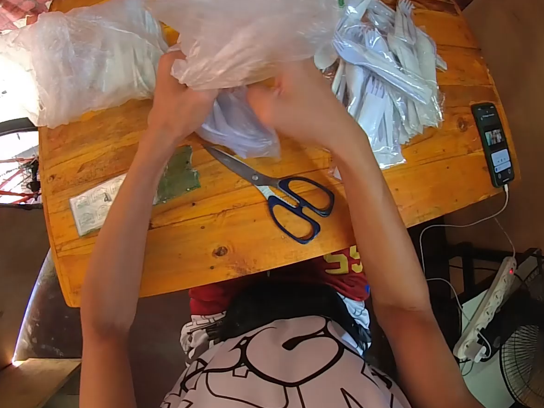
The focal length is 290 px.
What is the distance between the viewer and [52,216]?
1.071 feet

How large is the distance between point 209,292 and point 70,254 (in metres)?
0.236

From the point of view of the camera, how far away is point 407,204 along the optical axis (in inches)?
15.46

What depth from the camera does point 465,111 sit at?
415 mm

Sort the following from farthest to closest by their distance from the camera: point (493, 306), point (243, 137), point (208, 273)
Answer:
point (493, 306) → point (208, 273) → point (243, 137)

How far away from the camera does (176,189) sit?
0.350 metres

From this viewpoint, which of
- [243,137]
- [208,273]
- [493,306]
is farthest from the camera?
[493,306]

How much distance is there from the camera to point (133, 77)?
318mm

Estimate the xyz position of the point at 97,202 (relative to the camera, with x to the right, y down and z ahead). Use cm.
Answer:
(-23.1, -0.3, 32.6)

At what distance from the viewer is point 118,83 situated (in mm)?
320

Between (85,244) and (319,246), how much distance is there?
32.7cm

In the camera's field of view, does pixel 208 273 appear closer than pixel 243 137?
No

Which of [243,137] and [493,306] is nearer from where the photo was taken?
[243,137]

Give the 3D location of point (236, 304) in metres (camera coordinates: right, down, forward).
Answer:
(-0.058, 0.167, 0.451)

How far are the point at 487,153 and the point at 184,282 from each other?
55.5cm

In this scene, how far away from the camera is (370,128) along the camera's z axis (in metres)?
0.355

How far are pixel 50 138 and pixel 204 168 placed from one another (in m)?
0.256

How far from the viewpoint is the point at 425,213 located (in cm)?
39.2

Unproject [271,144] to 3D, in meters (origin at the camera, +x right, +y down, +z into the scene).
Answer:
(-0.001, -0.067, 0.319)

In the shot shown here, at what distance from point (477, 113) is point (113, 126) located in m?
0.610

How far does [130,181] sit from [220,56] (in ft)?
0.576

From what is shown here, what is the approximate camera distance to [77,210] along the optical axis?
0.323 metres
